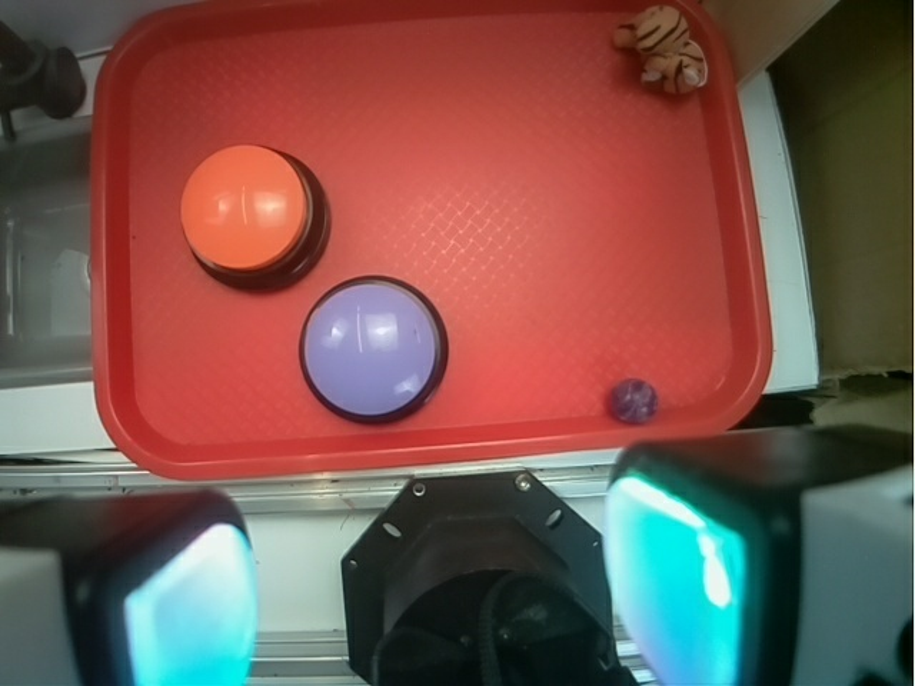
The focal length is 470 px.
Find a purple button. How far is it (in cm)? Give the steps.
Pixel: (371, 349)
Edge pixels: (300, 350), (446, 350)
Span in the image = 446 − 300 = 146 px
True span ≈ 8.1 cm
Distance = focal length × true span ÷ span in the image = 470 × 8.1 ÷ 146 = 26.1 cm
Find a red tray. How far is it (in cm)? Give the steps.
Pixel: (572, 213)
Edge pixels: (94, 246), (753, 210)
Span in the image = √((753 − 94)² + (246 − 210)²) = 660 px
True span ≈ 41.0 cm
Distance = focal length × true span ÷ span in the image = 470 × 41.0 ÷ 660 = 29.2 cm
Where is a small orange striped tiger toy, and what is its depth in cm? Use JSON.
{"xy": [666, 45], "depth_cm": 26.0}
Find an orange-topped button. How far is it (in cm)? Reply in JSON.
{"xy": [245, 210], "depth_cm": 25.7}
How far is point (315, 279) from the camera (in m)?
0.29
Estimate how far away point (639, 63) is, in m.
0.30
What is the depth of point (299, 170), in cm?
26.8
